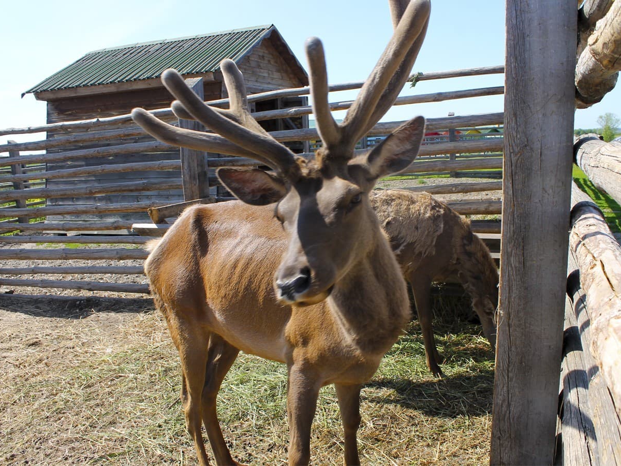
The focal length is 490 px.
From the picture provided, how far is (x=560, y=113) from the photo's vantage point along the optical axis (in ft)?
7.00

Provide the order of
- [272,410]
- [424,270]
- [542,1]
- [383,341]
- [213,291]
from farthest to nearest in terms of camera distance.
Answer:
[424,270] → [272,410] → [213,291] → [383,341] → [542,1]

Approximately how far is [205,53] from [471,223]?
10598 millimetres

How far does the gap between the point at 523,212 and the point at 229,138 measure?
1683 mm

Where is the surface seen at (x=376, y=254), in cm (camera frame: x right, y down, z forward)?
(41, 13, 301)

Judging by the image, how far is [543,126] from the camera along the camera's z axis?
7.04 feet

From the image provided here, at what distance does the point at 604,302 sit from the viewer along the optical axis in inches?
62.1

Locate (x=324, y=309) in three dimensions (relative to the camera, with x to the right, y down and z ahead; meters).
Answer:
(0.09, 0.51, 3.21)

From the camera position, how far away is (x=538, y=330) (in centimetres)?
225

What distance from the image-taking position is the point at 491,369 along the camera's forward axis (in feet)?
17.1

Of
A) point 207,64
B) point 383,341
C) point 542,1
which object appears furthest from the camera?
point 207,64

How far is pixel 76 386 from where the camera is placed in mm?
5333

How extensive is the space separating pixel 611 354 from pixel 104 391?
5.12 m

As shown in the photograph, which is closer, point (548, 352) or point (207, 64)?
point (548, 352)

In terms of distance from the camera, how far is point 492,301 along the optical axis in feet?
17.9

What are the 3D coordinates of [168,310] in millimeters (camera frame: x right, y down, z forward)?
(-1199, 658, 4138)

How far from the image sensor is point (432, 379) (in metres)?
5.16

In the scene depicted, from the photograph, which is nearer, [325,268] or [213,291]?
[325,268]

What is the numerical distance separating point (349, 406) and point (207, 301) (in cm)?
139

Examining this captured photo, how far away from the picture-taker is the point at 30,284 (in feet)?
28.7

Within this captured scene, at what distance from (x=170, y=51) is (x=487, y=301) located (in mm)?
13422

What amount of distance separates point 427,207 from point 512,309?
3.37 metres
